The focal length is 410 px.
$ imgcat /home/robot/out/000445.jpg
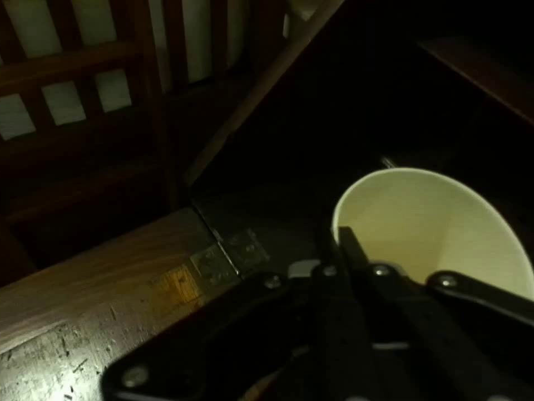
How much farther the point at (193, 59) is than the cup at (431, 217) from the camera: 73.0 centimeters.
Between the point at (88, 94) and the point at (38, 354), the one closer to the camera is the point at (38, 354).
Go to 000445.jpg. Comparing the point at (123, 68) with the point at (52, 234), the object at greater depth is the point at (52, 234).
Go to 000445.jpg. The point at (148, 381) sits 8.3 centimeters from the camera.
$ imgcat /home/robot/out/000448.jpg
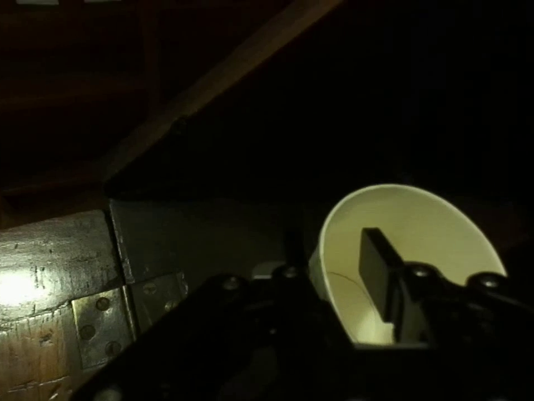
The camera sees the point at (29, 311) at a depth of 24.0 centimeters.
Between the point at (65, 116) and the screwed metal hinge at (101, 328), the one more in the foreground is the screwed metal hinge at (101, 328).
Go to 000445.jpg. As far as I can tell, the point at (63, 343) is 33.1 centimeters from the camera.
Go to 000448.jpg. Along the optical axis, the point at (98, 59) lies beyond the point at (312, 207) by 46.6 centimeters.
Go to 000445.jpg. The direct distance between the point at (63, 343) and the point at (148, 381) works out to 29.7 centimeters.
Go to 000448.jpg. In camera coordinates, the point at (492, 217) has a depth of 32.6 centimeters.
